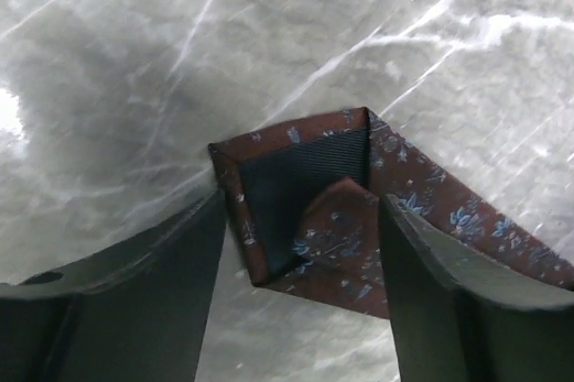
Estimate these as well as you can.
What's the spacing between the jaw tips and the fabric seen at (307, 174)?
About 0.4 inches straight-line.
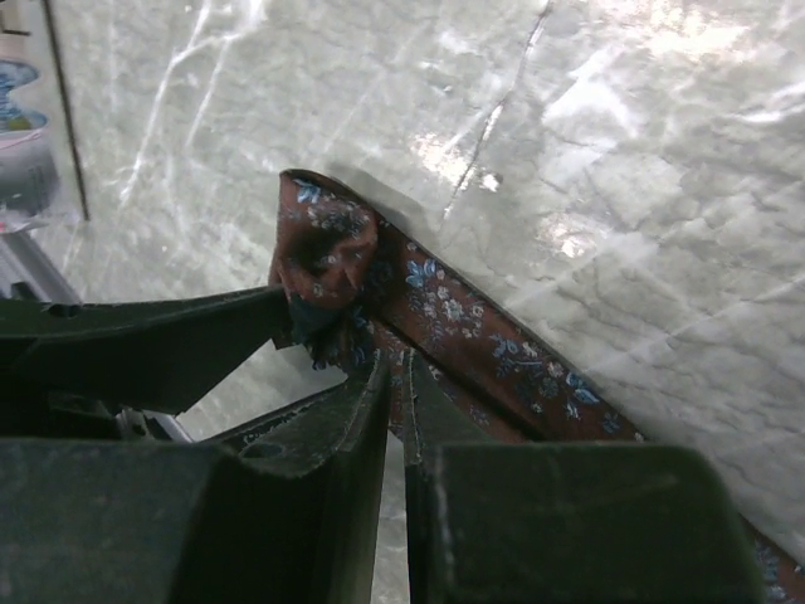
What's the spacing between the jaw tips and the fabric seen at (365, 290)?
About 1.7 inches straight-line.
